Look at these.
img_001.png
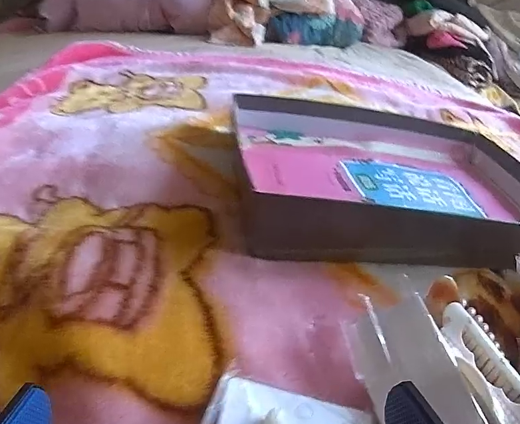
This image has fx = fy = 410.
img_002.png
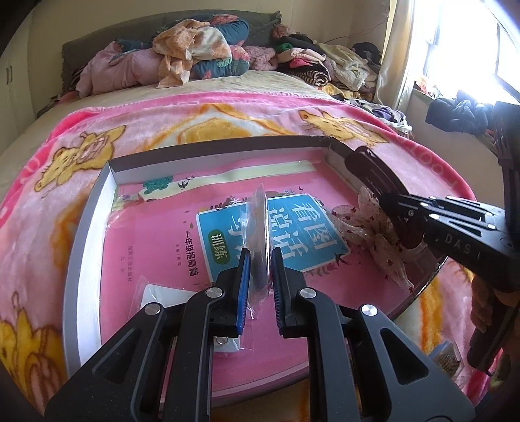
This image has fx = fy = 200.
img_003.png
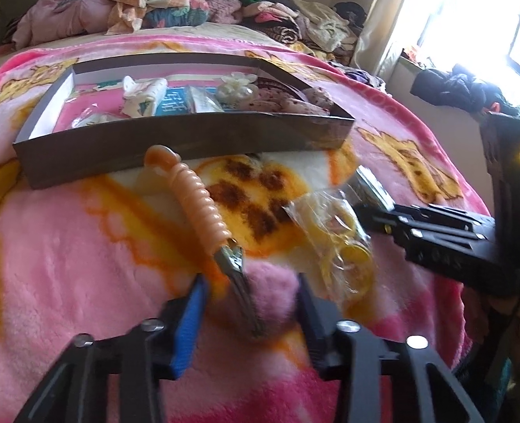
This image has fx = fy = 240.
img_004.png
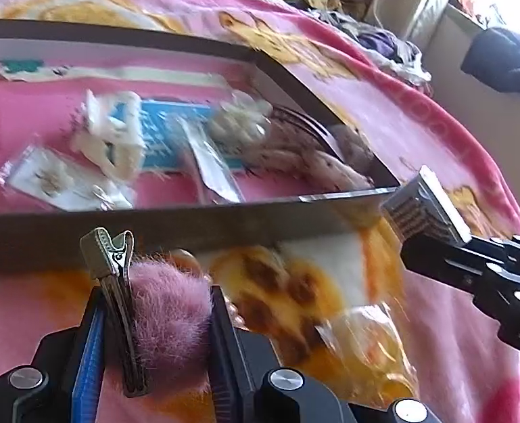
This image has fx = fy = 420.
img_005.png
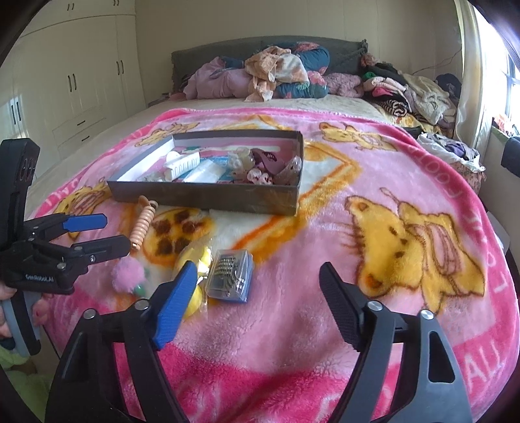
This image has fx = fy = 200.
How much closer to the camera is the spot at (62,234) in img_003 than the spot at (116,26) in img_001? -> 113.4 centimeters
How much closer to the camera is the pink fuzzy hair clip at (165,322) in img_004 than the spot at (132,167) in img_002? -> 8.7 centimeters
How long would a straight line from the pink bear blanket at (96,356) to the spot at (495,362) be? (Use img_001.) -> 17.7 centimeters
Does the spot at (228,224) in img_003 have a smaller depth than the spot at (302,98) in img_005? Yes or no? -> Yes
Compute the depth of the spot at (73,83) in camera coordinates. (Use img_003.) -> 22.1 centimeters
